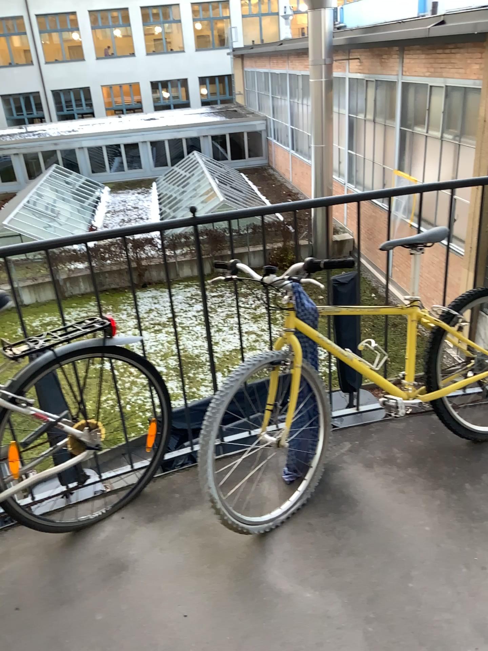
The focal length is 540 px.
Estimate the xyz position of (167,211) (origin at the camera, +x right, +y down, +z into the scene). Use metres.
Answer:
(-0.27, -0.39, 1.95)

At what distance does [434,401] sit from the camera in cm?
215

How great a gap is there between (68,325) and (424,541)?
1.40 meters

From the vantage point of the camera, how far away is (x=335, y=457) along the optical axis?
221 centimetres

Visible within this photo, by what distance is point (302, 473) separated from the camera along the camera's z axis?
2145 millimetres

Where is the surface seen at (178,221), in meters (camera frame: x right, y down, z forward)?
(-0.23, -0.34, 1.90)

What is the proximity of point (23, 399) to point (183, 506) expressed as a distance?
72 cm

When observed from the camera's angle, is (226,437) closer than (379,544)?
No

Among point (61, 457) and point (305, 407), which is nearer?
point (61, 457)

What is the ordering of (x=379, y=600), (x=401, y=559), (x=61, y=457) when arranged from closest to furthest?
1. (x=379, y=600)
2. (x=401, y=559)
3. (x=61, y=457)

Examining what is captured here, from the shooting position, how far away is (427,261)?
2230 mm

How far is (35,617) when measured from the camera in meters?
1.65

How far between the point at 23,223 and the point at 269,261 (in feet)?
2.80

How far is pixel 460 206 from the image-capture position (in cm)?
213

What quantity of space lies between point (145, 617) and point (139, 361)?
32.4 inches

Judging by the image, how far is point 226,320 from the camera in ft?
6.82

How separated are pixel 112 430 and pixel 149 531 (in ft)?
1.27

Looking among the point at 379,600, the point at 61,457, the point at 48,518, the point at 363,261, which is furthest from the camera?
the point at 363,261

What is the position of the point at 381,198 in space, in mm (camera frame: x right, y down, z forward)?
(538, -467, 2105)

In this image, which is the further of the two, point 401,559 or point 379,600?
point 401,559

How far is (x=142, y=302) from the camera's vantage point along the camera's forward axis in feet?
6.44

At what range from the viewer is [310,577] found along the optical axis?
1712 millimetres

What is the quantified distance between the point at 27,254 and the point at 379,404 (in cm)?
159
